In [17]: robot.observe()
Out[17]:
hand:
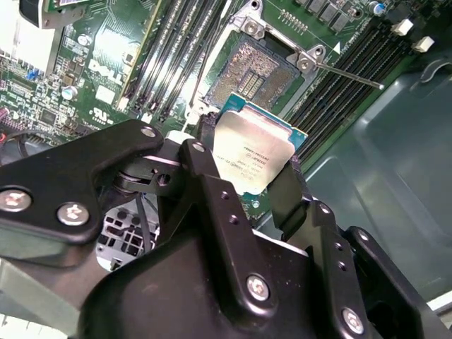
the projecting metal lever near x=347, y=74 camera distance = 16.5 cm
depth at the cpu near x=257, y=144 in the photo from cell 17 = 14.3 cm
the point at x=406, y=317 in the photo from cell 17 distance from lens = 8.5 cm
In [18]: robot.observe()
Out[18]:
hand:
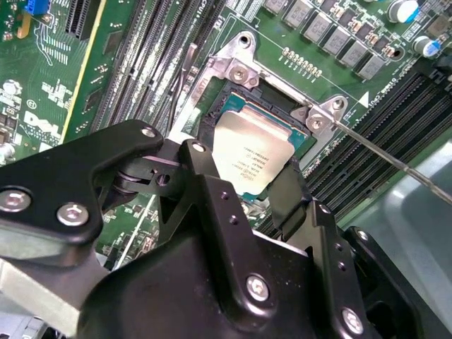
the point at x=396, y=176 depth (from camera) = 16.0 cm
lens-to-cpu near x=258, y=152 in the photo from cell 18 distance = 14.6 cm
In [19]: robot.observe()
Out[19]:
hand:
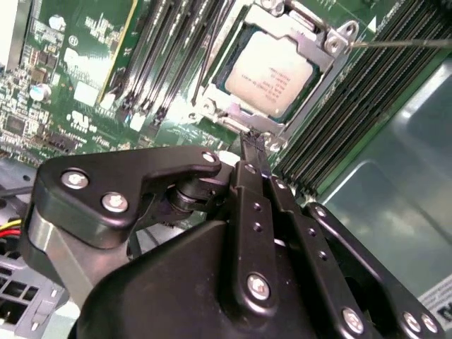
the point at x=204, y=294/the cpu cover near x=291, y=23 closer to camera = The point at x=204, y=294
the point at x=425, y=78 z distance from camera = 17.7 cm
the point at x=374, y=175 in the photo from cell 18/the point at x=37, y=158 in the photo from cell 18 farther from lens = The point at x=374, y=175 in the photo from cell 18
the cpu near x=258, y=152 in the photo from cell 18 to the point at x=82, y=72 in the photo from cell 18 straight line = 8.7 cm
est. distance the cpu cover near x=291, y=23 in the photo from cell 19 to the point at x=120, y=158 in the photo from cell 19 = 12.4 cm
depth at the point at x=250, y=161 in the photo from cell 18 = 14.9 cm
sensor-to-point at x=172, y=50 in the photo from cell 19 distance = 16.5 cm
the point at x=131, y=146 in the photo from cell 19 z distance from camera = 19.9 cm
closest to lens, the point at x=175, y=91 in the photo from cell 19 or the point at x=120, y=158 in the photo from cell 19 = The point at x=120, y=158 in the photo from cell 19
